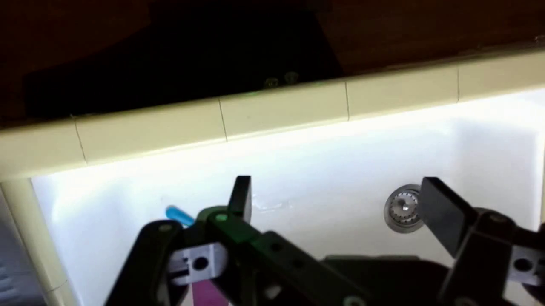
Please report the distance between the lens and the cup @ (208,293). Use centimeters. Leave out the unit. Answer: 54.4
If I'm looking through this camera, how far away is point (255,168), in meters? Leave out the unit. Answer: 0.579
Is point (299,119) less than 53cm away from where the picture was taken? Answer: Yes.
